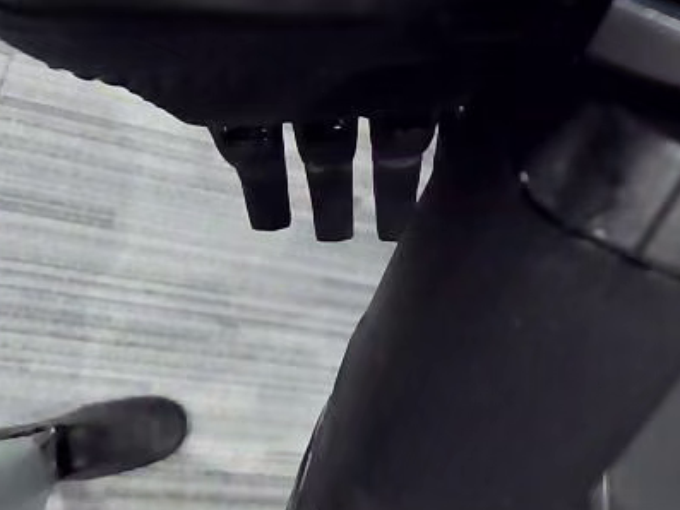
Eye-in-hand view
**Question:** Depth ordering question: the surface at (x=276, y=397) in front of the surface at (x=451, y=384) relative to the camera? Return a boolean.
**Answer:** false

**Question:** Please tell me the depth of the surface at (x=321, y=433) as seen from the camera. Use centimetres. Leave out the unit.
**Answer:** 9

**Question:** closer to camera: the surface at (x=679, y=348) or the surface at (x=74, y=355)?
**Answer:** surface at (x=679, y=348)

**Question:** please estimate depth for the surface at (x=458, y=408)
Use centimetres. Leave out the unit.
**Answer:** 7

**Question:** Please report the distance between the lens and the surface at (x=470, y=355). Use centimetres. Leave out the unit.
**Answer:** 6

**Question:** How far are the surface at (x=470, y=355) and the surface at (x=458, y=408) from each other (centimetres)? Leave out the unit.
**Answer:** 1

